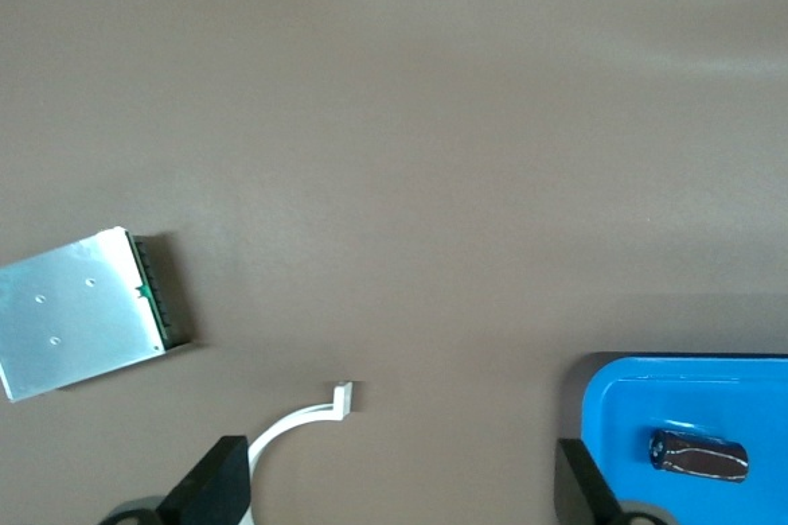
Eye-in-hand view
[request] Is the dark brown electrolytic capacitor @ column 682, row 452 left or right of the robot hand? Answer in a sentence.
[reply] Compared with the jaws, the dark brown electrolytic capacitor @ column 682, row 452 is off to the right.
[request] Is the shiny metal plate @ column 78, row 311 left or right of the robot hand? Answer in a sentence.
[reply] Compared with the jaws, the shiny metal plate @ column 78, row 311 is off to the left.
[request] how far do the fingers have to go forward to get to the dark brown electrolytic capacitor @ column 682, row 452
Answer in a sentence.
[reply] Projected onto the approach axis, the distance from the fingertips to the dark brown electrolytic capacitor @ column 682, row 452 comes to 20.9 cm.
